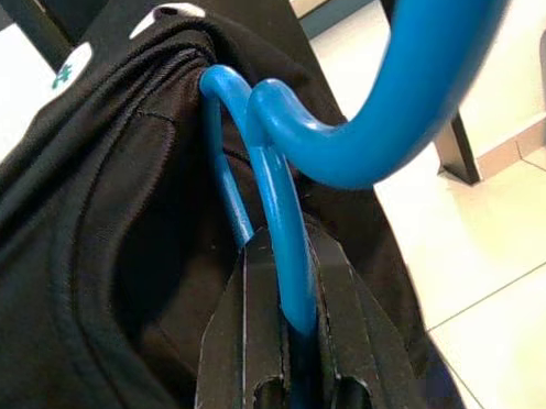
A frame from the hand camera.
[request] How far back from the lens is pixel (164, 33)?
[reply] Roughly 0.107 metres.
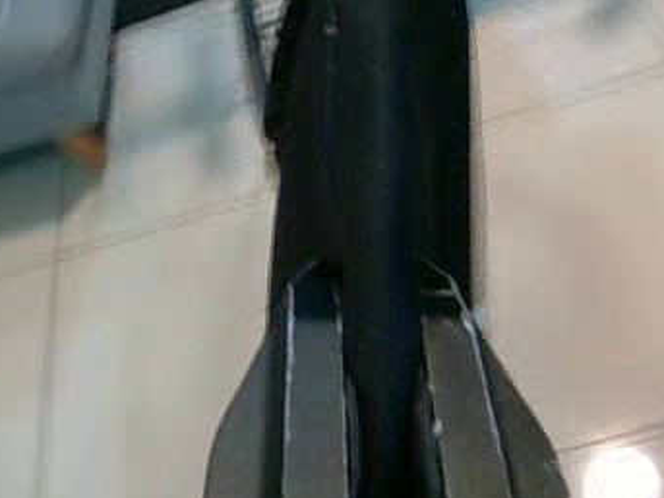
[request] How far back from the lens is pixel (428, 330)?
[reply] Roughly 0.085 metres.
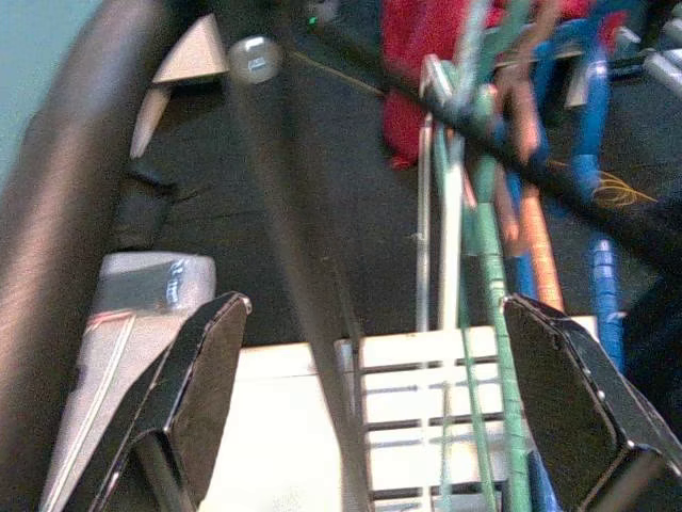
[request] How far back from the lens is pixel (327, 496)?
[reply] Roughly 0.777 metres.
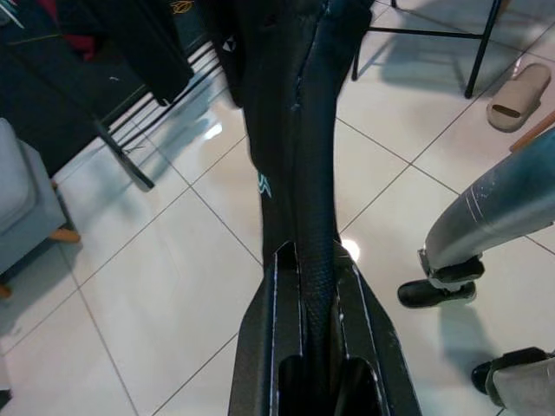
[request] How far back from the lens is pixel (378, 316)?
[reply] Roughly 0.070 metres.
